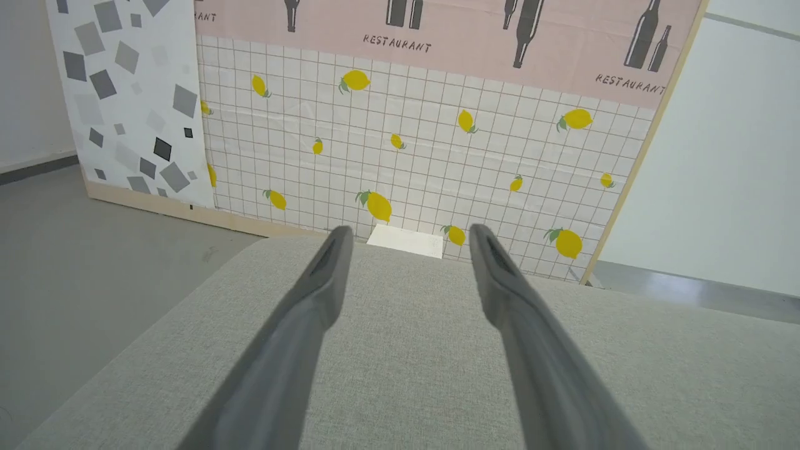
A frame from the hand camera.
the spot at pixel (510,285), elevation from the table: 181mm
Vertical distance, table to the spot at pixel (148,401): 0mm
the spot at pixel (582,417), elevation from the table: 177mm
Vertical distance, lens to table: 234mm
